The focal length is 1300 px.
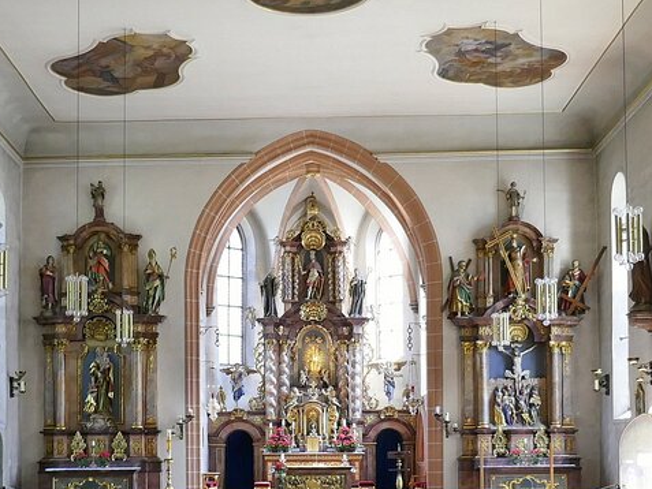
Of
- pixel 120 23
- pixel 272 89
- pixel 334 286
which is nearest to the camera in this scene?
pixel 120 23

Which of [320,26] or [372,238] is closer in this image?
[320,26]

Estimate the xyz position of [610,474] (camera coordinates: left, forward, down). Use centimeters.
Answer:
(-495, 2260, 402)

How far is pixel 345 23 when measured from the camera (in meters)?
19.0

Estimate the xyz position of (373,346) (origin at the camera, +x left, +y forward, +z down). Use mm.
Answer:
(-1155, 31454, 2476)

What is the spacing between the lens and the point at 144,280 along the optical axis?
2414cm

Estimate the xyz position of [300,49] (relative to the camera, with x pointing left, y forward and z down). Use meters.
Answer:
(0.41, 20.23, -3.00)

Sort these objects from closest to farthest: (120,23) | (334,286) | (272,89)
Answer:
(120,23) < (272,89) < (334,286)

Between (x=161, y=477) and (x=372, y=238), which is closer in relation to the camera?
(x=161, y=477)

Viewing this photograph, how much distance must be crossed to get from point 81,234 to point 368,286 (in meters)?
9.98

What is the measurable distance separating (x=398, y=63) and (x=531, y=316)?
545cm

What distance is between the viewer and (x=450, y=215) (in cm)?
2448

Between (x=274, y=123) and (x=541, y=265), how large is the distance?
5606 millimetres

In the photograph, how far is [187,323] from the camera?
953 inches

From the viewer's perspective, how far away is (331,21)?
18.9 metres

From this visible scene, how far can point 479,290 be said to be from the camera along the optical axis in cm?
2400

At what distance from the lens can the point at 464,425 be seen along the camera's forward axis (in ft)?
77.6

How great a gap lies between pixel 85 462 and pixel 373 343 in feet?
33.9

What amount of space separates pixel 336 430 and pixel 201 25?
36.5 ft

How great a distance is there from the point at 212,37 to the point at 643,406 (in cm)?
869

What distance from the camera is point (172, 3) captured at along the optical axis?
1798 centimetres

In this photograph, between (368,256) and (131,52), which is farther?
(368,256)

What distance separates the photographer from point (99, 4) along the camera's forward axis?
17.9m
